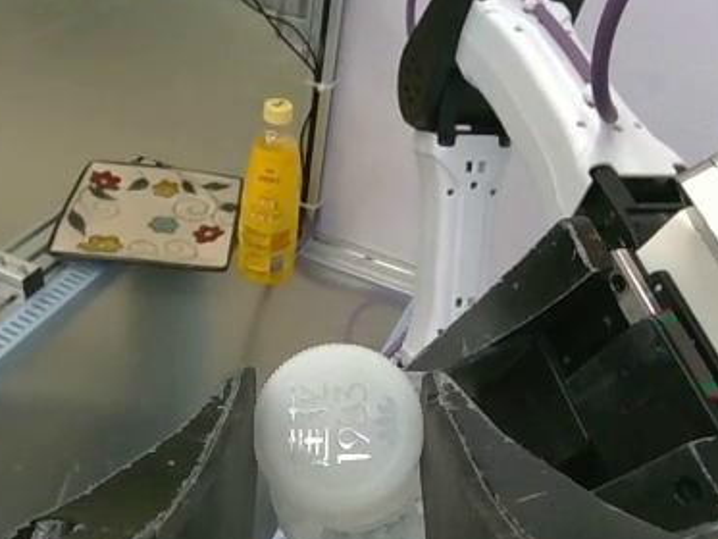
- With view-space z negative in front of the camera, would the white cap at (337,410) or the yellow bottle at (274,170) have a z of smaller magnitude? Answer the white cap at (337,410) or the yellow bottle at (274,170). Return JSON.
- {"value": "the white cap"}
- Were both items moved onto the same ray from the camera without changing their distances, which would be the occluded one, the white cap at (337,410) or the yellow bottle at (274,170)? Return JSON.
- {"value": "the yellow bottle"}
